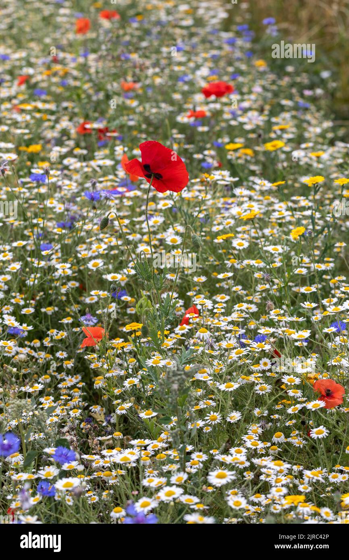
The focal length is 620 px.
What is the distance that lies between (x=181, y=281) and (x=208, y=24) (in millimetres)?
6046

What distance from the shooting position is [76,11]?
760 centimetres

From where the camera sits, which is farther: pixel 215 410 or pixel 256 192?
pixel 256 192

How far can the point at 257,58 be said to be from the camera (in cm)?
718

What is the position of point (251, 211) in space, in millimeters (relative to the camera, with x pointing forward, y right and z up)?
(3092, 380, 340)

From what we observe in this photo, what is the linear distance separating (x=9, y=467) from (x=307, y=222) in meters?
2.18

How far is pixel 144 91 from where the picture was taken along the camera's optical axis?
518 cm

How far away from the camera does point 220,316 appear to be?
9.40 ft

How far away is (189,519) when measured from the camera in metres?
1.69

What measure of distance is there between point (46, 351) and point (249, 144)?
10.1ft

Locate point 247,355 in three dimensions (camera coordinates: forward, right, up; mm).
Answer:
(2689, 313, -326)

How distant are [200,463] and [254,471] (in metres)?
0.34

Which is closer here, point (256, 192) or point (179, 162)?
point (179, 162)

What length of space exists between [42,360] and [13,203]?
4.07ft

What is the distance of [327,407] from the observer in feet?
7.14

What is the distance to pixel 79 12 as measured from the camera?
24.8ft

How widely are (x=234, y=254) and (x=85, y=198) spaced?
3.88ft

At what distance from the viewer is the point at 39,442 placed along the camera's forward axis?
2.11 meters

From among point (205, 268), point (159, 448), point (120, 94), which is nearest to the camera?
point (159, 448)

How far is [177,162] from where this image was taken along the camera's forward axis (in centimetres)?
235

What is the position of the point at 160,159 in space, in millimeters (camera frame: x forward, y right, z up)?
(2307, -53, 445)
